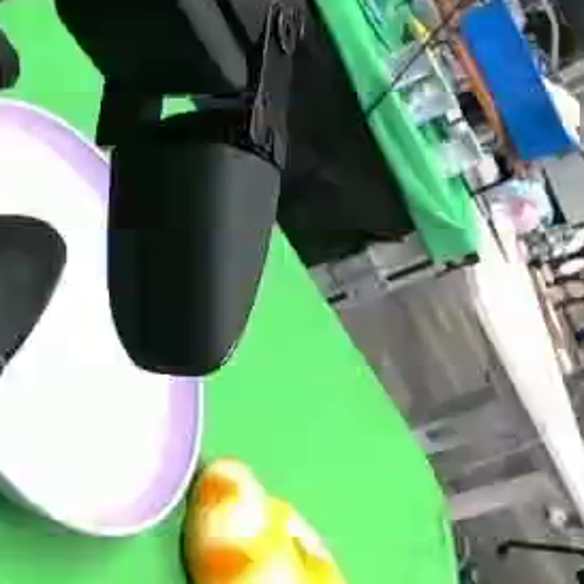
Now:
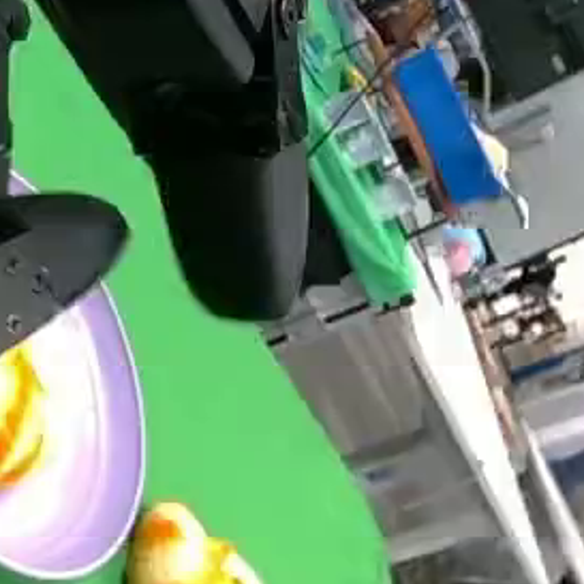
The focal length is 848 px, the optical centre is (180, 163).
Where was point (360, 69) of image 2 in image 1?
[423, 21]
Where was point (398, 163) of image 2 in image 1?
[463, 118]
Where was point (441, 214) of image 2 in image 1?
[507, 171]
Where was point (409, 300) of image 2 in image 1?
[473, 258]
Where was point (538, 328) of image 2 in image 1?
out of view
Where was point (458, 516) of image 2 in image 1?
[521, 477]
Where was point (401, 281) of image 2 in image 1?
[464, 239]
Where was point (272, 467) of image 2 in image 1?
[332, 426]
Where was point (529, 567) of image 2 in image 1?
out of view
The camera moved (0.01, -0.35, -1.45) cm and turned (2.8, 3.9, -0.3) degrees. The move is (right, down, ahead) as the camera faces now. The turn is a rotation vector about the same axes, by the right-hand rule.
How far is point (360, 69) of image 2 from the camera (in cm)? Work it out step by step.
Same point in image 1: (423, 21)
Lens distortion: small
Corrected for the turn = (423, 21) rotated by (-2.8, -3.9, 0.3) degrees = (361, 66)
Shift in y = 66 − 69 = -3 px, too small to triangulate
Depth by eye ≈ 150.4 cm
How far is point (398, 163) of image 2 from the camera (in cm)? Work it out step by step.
Same point in image 1: (463, 118)
Lens distortion: small
Corrected for the turn = (463, 118) rotated by (-2.8, -3.9, 0.3) degrees = (400, 161)
Shift in x = 400 − 398 = 2 px, too small to triangulate
Depth by eye ≈ 121.2 cm
